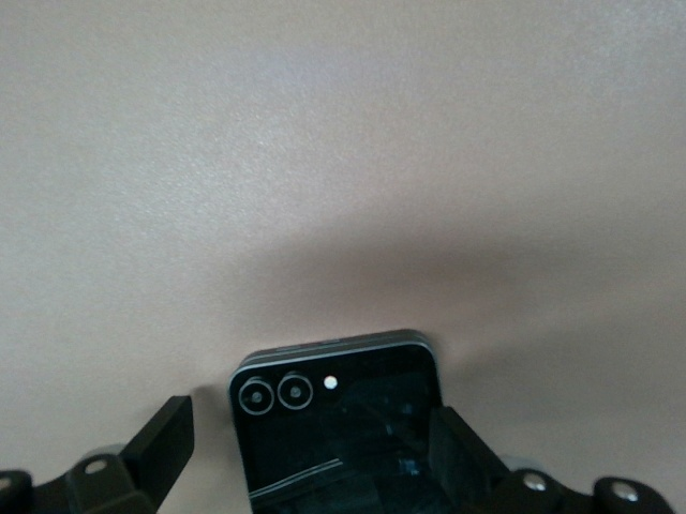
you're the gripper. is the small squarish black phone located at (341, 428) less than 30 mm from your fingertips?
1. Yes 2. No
1. Yes

